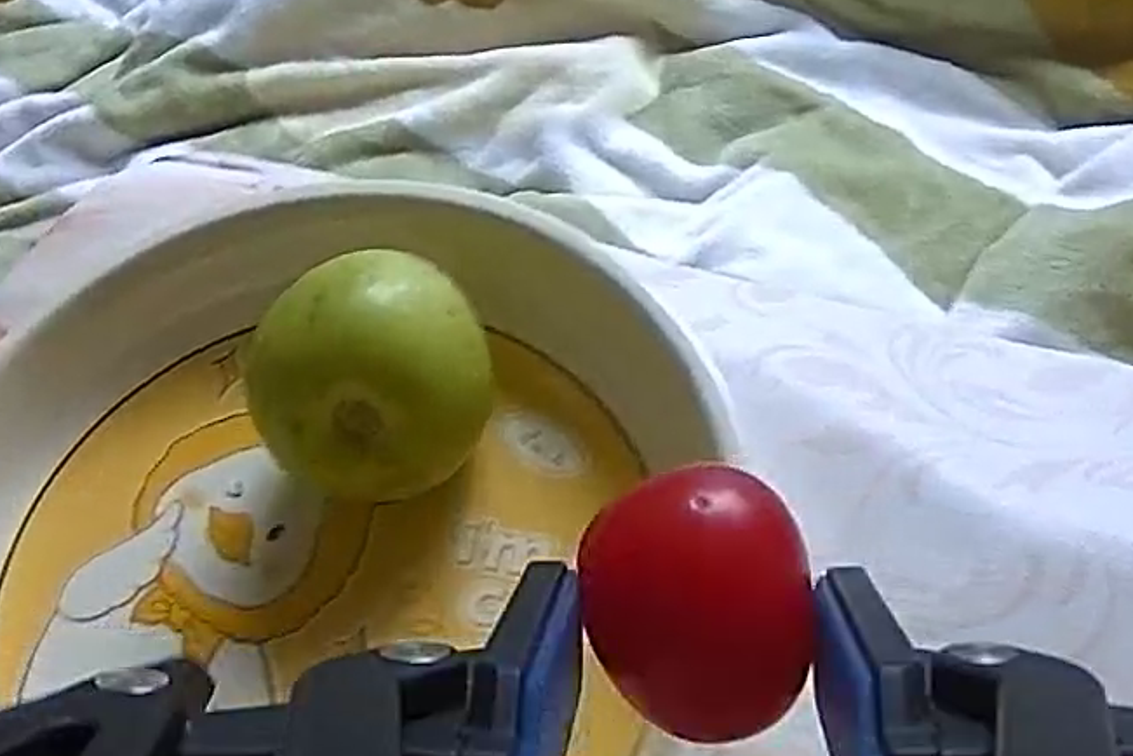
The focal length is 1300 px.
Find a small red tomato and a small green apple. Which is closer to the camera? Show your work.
Small red tomato: pixel (688, 567), depth ≈ 13.7 cm
Small green apple: pixel (369, 370), depth ≈ 24.8 cm
Comparison: 13.7 < 24.8
Closer to the camera: small red tomato
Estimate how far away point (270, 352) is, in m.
0.253
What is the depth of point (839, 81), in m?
0.616
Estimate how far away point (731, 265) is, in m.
0.519
